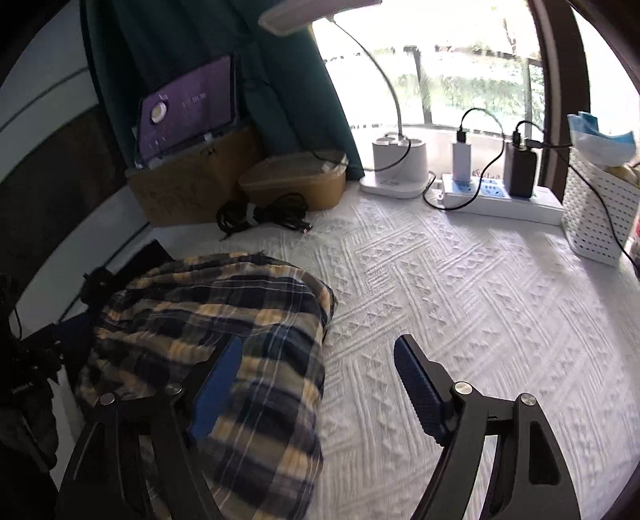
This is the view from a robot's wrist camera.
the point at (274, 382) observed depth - 12.2cm
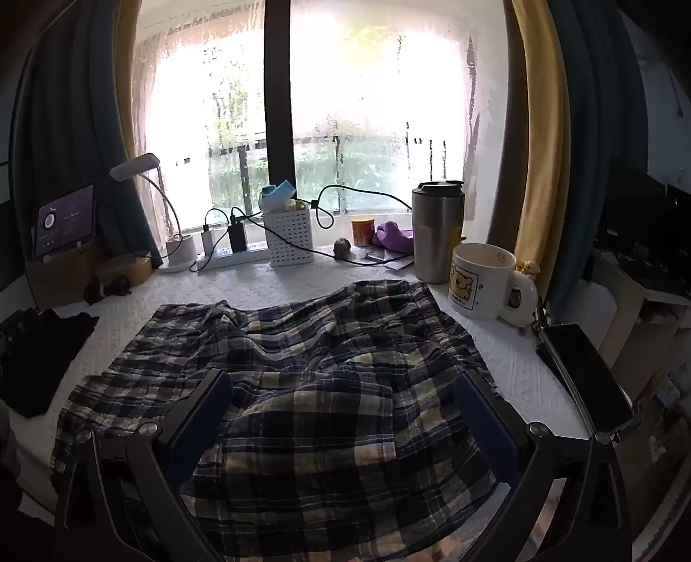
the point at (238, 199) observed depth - 68.3cm
